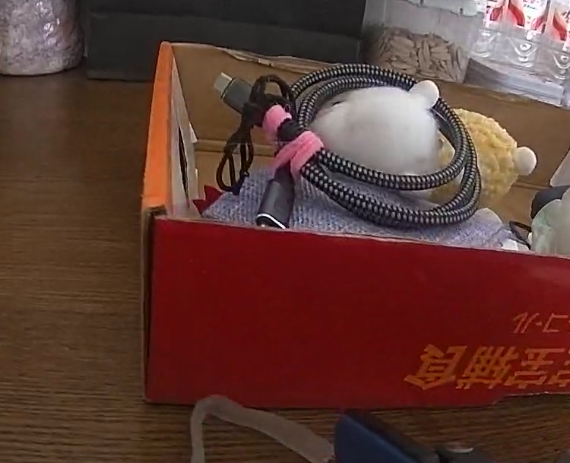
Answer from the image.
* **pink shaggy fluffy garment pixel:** Not in the image
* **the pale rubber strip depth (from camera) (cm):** 16.2
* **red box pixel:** column 425, row 330
